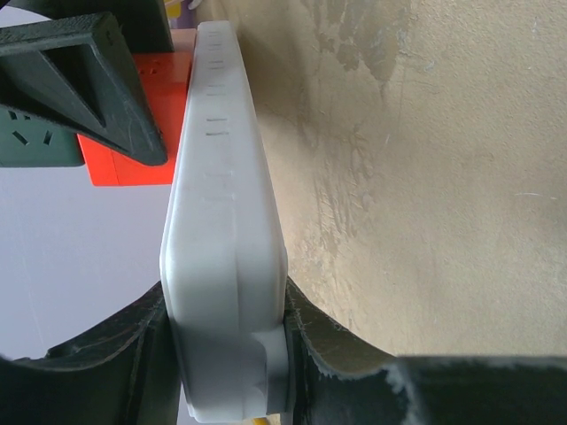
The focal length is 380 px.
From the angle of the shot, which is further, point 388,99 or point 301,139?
point 301,139

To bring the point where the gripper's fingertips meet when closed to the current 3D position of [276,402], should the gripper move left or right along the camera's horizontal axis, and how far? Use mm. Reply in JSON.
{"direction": "right", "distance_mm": 18}

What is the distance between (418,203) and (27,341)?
0.54 m

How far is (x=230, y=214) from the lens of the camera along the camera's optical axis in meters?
0.10

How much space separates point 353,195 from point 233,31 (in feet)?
0.44

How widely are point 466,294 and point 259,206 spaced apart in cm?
14.3

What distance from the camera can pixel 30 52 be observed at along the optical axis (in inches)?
5.71

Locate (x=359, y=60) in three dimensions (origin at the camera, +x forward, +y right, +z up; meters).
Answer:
(0.225, 0.043, 0.088)

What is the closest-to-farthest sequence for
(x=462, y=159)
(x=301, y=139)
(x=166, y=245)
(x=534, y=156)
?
(x=166, y=245) < (x=534, y=156) < (x=462, y=159) < (x=301, y=139)

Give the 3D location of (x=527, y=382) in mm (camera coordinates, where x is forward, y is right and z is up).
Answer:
(34, 21, -15)

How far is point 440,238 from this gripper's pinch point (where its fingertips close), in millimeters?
116

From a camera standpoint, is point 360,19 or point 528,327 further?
point 360,19

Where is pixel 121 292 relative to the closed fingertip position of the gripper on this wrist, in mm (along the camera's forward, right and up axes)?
(404, -223, -95)

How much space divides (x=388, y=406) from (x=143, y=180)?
18.7 centimetres

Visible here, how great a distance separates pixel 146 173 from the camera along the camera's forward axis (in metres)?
0.20

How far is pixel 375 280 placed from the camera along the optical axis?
0.25m

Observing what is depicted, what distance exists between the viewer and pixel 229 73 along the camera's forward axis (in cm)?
18.8

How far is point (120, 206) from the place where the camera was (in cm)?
54.6

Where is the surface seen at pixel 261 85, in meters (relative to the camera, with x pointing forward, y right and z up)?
(0.320, -0.019, 0.107)

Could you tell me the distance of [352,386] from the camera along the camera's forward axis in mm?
48

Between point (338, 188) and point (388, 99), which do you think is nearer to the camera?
point (388, 99)

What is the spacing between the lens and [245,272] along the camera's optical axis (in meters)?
0.09

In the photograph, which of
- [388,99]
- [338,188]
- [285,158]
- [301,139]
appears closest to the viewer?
[388,99]

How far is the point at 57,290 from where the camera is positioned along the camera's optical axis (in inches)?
19.85

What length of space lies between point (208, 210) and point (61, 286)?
511 millimetres

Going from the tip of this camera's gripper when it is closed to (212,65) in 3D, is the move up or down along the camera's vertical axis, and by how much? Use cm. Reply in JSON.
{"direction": "up", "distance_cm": 10.1}

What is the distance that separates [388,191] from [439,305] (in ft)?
0.23
